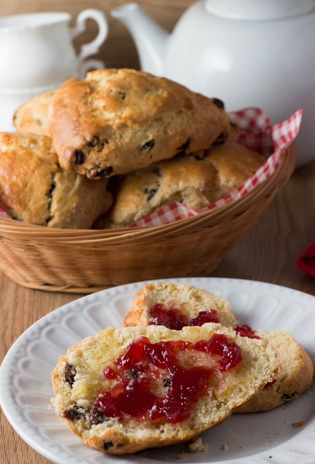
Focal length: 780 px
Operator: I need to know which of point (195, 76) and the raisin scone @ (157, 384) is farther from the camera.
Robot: Point (195, 76)
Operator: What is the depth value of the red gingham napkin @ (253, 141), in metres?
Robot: Around 0.519 metres
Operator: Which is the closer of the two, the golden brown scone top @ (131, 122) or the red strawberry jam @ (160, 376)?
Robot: The red strawberry jam
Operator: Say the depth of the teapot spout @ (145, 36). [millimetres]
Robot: Around 598 millimetres
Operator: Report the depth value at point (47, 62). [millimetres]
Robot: Around 611 millimetres
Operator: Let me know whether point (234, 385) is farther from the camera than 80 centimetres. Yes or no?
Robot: No
